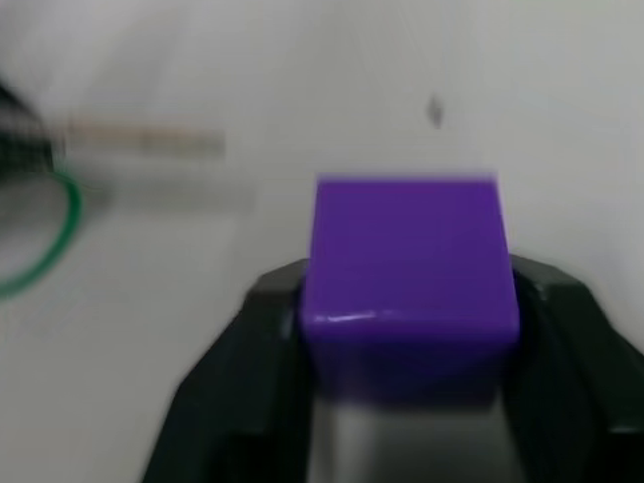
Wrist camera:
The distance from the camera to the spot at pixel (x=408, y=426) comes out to 8.6 centimetres.
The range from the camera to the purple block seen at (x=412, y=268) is 7.5 centimetres.
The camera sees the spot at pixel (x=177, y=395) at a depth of 6.3 centimetres.
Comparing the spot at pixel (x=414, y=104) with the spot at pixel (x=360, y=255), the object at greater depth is the spot at pixel (x=414, y=104).
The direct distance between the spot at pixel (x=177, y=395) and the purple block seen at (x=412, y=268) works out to 3.6 centimetres.
